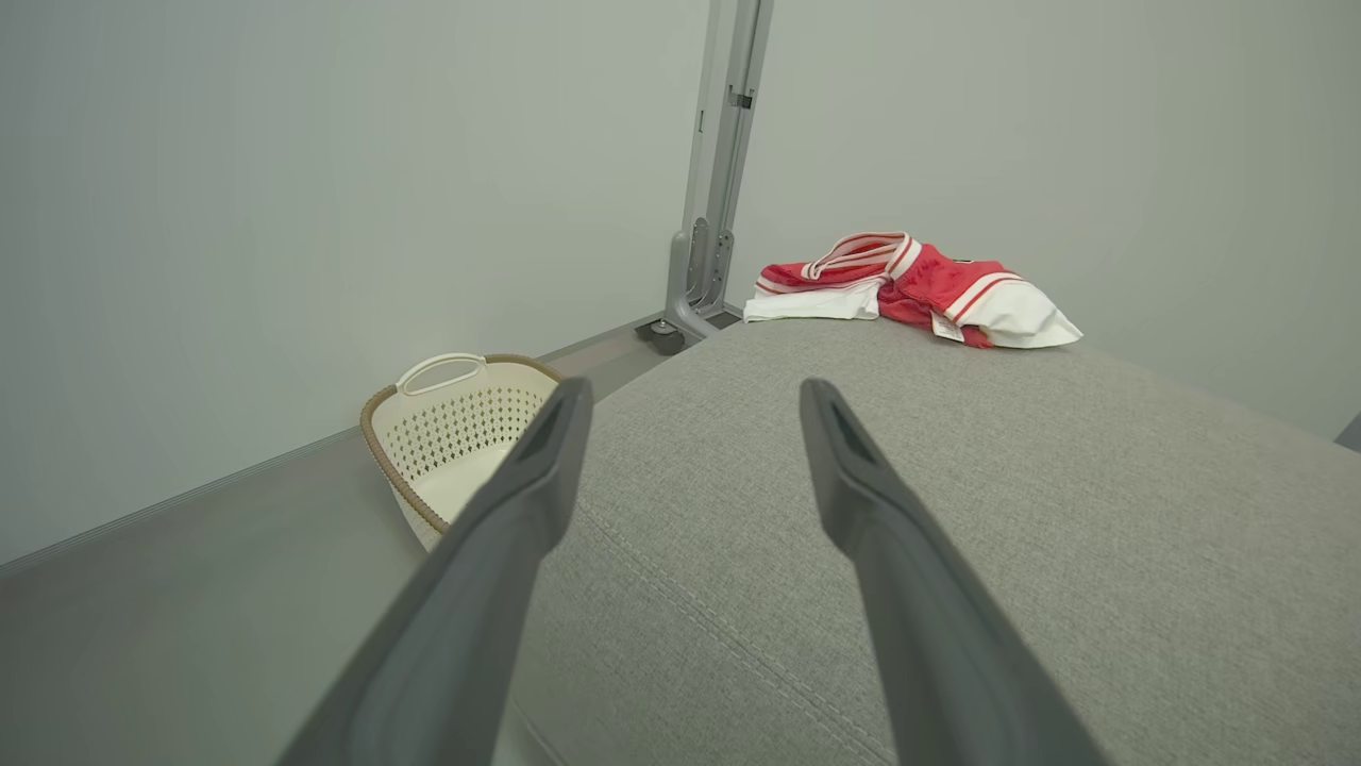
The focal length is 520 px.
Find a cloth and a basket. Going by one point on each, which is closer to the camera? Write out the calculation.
Cloth: at (961, 299), depth ~ 42.0 cm
Basket: at (447, 427), depth ~ 60.6 cm
Depths: 42.0 < 60.6
Closer to the camera: cloth
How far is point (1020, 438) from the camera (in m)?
0.326
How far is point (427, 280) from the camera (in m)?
0.593
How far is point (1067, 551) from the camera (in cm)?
25.3
